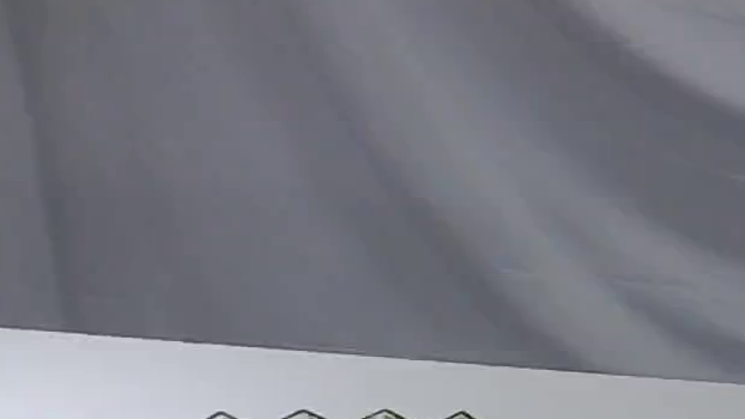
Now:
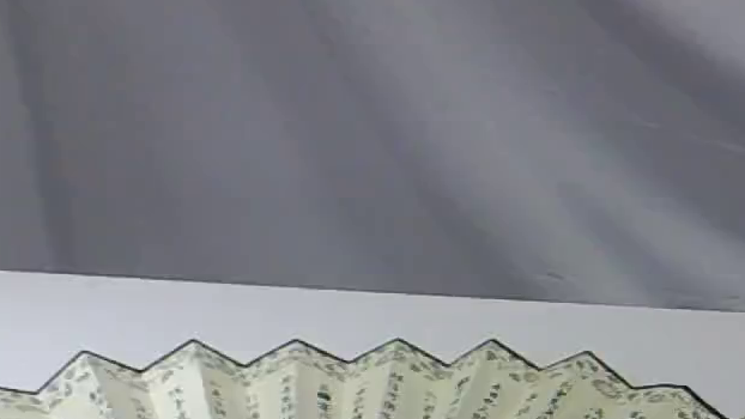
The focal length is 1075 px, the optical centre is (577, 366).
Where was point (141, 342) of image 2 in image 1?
[174, 409]
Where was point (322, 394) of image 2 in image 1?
out of view
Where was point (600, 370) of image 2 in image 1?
out of view
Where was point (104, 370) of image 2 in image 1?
out of view
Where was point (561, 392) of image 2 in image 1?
out of view
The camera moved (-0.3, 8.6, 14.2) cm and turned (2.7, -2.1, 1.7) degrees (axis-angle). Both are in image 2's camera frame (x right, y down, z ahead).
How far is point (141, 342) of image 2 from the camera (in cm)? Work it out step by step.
In image 1: (174, 409)
Lens distortion: small
Without the rotation = (174, 409) rotated by (-2.7, 2.1, -1.7) degrees = (219, 470)
Parallax in y = 470 − 342 = 128 px
Pixels from centre = 470 − 366 = 104 px
Depth = (focal length × move down − pixels from centre × move ahead) / parallax = (1075 × 8.6 − 104 × 14.2) / 128 = (9245 − 1476.8) / 128 = 7768.2 / 128 = 60.7 cm
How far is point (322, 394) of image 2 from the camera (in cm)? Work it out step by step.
In image 1: out of view, so can't triangulate
Depth by eye ≈ 56.2 cm
